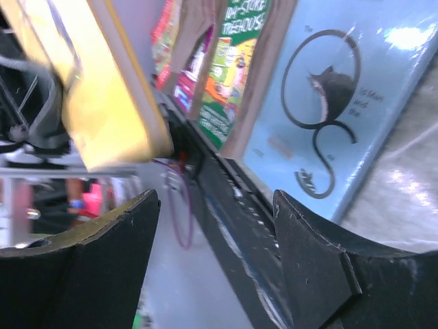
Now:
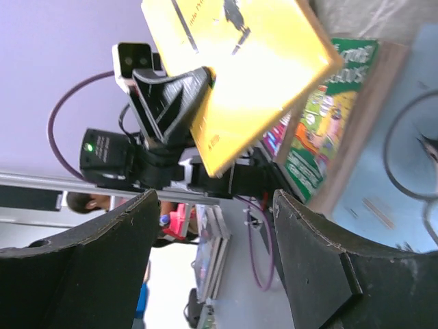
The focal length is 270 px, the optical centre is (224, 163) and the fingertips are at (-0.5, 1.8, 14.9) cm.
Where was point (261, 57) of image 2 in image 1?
out of view
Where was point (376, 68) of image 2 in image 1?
[270, 14]
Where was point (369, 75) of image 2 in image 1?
[265, 21]
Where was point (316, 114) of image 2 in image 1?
[223, 66]
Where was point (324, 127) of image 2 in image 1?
[231, 77]
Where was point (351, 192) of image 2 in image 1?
[257, 135]
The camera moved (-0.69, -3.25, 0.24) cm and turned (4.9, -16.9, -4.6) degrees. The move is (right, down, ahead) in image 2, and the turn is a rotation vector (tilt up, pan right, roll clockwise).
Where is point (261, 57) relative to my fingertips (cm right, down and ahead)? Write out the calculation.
Match in image 1: out of view, so can't triangulate
Depth ~ 17.0 cm
Right of the camera = (x - centre x) * depth / focal length = (261 - 224) * 17.0 / 270 = 2.3 cm
Down from the camera = (y - centre y) * depth / focal length = (57 - 163) * 17.0 / 270 = -6.7 cm
From the fingertips = (right, down, depth) - fingertips = (2.3, -6.7, 17.0) - (-0.5, 1.8, 14.9) = (2.8, -8.5, 2.1) cm
Between the fingers? no
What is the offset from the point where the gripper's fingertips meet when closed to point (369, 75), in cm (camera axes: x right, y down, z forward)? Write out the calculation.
Match in image 1: (265, 21)
Lens distortion: small
With the camera's turn undone = (265, 21) rotated by (-4.9, 16.9, 4.6) degrees = (361, 44)
Shift in y = 44 - 75 = -31 px
Pixels from centre = 44 - 163 = -119 px
Depth = (focal length * move down - pixels from centre * move ahead) / shift = (270 * (-3.25) - (-119) * 0.24) / (-31) = (-877.5 - (-28.56)) / (-31) = -848.94 / (-31) = 27.4 cm
Right of the camera ~ 15.0 cm
Down from the camera ~ -9.1 cm
From the fingertips = (right, down, depth) - fingertips = (15.0, -9.1, 27.4) - (-0.5, 1.8, 14.9) = (15.5, -10.9, 12.5) cm
Between the fingers? no
